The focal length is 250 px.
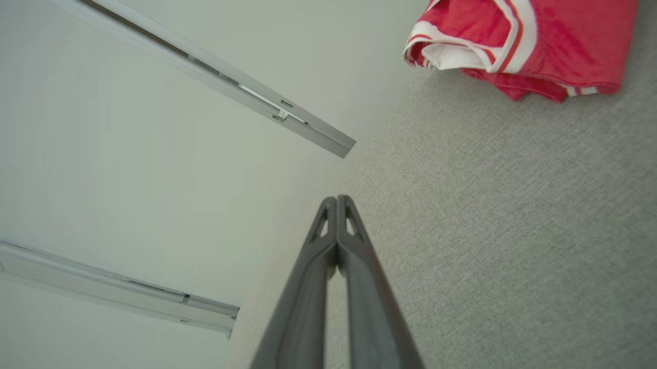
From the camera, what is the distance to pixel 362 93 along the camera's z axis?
0.689 metres

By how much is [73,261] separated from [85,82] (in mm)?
825

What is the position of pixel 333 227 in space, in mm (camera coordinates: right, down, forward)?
(1, 14, 85)

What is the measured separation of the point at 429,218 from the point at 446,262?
0.043 m

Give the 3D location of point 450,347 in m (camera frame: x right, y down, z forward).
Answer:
(0.077, 0.105, 0.163)

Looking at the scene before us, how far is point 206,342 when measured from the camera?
4.517 ft

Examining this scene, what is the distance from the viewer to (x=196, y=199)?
87.4 cm

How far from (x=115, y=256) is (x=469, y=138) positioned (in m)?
1.322

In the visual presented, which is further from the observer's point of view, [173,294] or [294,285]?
[173,294]

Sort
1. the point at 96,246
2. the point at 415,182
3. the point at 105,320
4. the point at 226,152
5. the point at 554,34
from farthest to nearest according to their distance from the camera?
the point at 105,320 → the point at 96,246 → the point at 226,152 → the point at 415,182 → the point at 554,34

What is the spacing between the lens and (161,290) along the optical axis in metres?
1.157

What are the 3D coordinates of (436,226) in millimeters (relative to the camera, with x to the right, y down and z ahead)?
(87, 34, 210)

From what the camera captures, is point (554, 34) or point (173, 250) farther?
point (173, 250)

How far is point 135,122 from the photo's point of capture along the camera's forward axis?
2.309ft

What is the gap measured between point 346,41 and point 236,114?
355 mm

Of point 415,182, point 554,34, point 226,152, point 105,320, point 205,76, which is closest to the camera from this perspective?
point 554,34

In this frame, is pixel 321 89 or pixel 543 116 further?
pixel 321 89

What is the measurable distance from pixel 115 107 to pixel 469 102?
86.4 centimetres

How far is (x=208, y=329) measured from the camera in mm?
1298

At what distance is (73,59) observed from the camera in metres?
0.600

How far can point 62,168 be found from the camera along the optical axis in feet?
2.530

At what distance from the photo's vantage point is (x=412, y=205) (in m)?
0.244

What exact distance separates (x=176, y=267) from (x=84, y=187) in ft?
1.501
